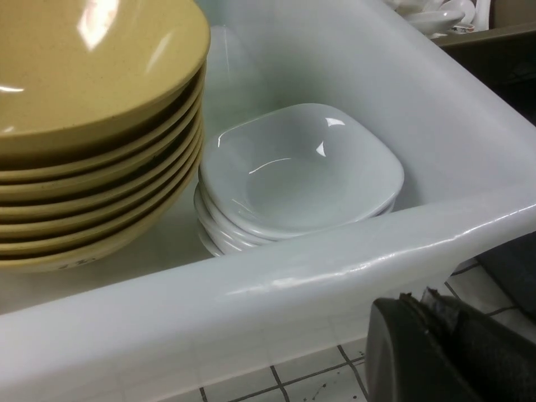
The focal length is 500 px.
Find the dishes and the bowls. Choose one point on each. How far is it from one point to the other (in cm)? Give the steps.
Dishes: pixel (298, 167), depth ≈ 36.0 cm
Bowls: pixel (29, 84), depth ≈ 34.5 cm
Offset in the image plane ≈ 19.3 cm
Depth offset = 36.0 − 34.5 = 1.5 cm
Straight-line distance = √(offset in the image plane² + depth offset²) = √(19.3² + 1.5²) = 19.4 cm
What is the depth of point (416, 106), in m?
0.314
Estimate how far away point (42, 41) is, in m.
0.347
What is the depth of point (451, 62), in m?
0.298
